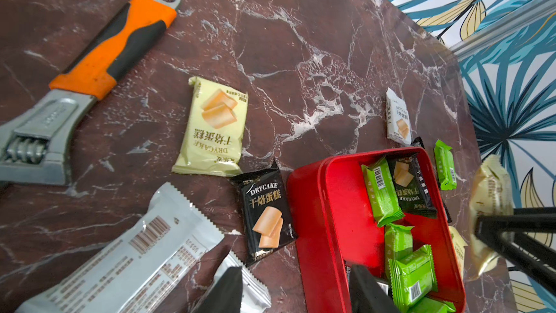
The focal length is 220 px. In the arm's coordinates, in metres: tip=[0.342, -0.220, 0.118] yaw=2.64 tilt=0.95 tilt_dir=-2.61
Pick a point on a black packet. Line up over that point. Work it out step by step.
Black packet: at (260, 184)
Spot straight below the gripper: (222, 252)
Offset right in the picture ≈ 0.021 m
Offset up in the picture ≈ 0.050 m
Picture right, in the arm's axes = (cos(yaw), sin(yaw)) = (cos(2.64), sin(2.64)) = (-0.877, 0.481)
Picture up, in the arm's axes = (-sin(yaw), cos(yaw)) = (-0.481, -0.877)
Move = offset right * picture right + offset up * picture up = 0.021 * (-0.877, 0.481) + 0.050 * (-0.481, -0.877) = (-0.042, -0.034) m
New position = tip + move = (0.342, -0.220) + (-0.042, -0.034) = (0.300, -0.254) m
Length of the move = sqrt((-0.042)^2 + (-0.034)^2) = 0.054 m
Lined up already (within 0.02 m)? 0.054 >= 0.02, so no
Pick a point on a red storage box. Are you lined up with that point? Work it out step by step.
Red storage box: at (326, 234)
Spot straight below the gripper: (222, 252)
Offset right in the picture ≈ 0.066 m
Offset up in the picture ≈ 0.013 m
Picture right, in the arm's axes = (cos(yaw), sin(yaw)) = (cos(2.64), sin(2.64)) = (-0.877, 0.481)
Picture up, in the arm's axes = (-sin(yaw), cos(yaw)) = (-0.481, -0.877)
Move = offset right * picture right + offset up * picture up = 0.066 * (-0.877, 0.481) + 0.013 * (-0.481, -0.877) = (-0.064, 0.020) m
New position = tip + move = (0.342, -0.220) + (-0.064, 0.020) = (0.278, -0.200) m
Length of the move = sqrt((-0.064)^2 + 0.020^2) = 0.067 m
Lined up (within 0.02 m)? 0.067 >= 0.02, so no
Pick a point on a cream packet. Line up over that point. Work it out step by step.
Cream packet: at (211, 149)
Spot straight below the gripper: (222, 252)
Offset right in the picture ≈ -0.020 m
Offset up in the picture ≈ 0.074 m
Picture right, in the arm's axes = (cos(yaw), sin(yaw)) = (cos(2.64), sin(2.64)) = (-0.877, 0.481)
Picture up, in the arm's axes = (-sin(yaw), cos(yaw)) = (-0.481, -0.877)
Move = offset right * picture right + offset up * picture up = -0.020 * (-0.877, 0.481) + 0.074 * (-0.481, -0.877) = (-0.018, -0.075) m
New position = tip + move = (0.342, -0.220) + (-0.018, -0.075) = (0.324, -0.295) m
Length of the move = sqrt((-0.018)^2 + (-0.075)^2) = 0.077 m
Lined up already (within 0.02 m)? 0.077 >= 0.02, so no
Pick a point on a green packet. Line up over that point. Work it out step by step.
Green packet: at (378, 179)
Spot straight below the gripper: (222, 252)
Offset right in the picture ≈ 0.186 m
Offset up in the picture ≈ 0.071 m
Picture right, in the arm's axes = (cos(yaw), sin(yaw)) = (cos(2.64), sin(2.64)) = (-0.877, 0.481)
Picture up, in the arm's axes = (-sin(yaw), cos(yaw)) = (-0.481, -0.877)
Move = offset right * picture right + offset up * picture up = 0.186 * (-0.877, 0.481) + 0.071 * (-0.481, -0.877) = (-0.197, 0.027) m
New position = tip + move = (0.342, -0.220) + (-0.197, 0.027) = (0.145, -0.193) m
Length of the move = sqrt((-0.197)^2 + 0.027^2) = 0.199 m
Lined up already (within 0.02 m)? 0.199 >= 0.02, so no
